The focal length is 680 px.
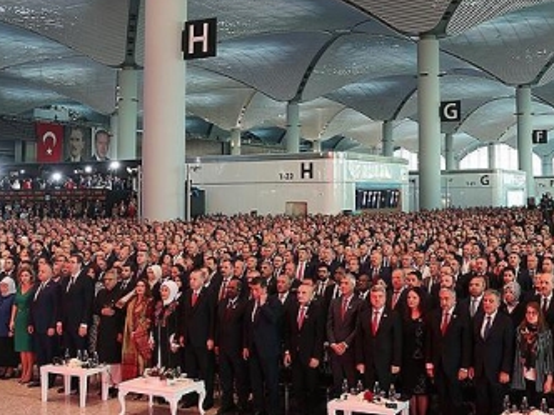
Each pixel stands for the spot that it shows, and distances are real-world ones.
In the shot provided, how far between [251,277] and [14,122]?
52.8m

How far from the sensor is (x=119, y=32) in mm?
32472

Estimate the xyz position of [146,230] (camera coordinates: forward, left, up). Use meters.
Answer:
(15.82, 2.90, -0.52)

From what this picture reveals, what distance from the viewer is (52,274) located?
9.61m

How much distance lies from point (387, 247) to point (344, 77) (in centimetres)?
3521

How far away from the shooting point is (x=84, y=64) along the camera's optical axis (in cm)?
4301

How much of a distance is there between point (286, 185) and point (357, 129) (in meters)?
46.8

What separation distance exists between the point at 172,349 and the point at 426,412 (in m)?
3.07

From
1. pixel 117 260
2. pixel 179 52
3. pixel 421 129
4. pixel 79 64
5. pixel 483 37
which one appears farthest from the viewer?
pixel 79 64

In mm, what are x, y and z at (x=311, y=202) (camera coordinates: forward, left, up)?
(25066, -1285, 188)

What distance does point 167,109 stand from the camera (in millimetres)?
18612

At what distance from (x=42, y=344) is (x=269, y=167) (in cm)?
1728

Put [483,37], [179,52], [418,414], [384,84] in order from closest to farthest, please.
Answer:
[418,414] → [179,52] → [483,37] → [384,84]

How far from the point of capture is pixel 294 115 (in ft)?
153

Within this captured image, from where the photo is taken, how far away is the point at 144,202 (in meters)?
18.9

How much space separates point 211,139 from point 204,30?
54998mm

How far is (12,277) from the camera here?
34.0 ft

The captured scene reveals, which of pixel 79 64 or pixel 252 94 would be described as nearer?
pixel 79 64

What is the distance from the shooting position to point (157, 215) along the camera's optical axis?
18.6m

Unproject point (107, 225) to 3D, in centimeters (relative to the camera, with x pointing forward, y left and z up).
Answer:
(1781, 420, -45)

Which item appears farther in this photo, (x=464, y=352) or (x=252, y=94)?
(x=252, y=94)

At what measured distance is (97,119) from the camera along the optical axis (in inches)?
2486

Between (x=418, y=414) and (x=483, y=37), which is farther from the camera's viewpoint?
(x=483, y=37)
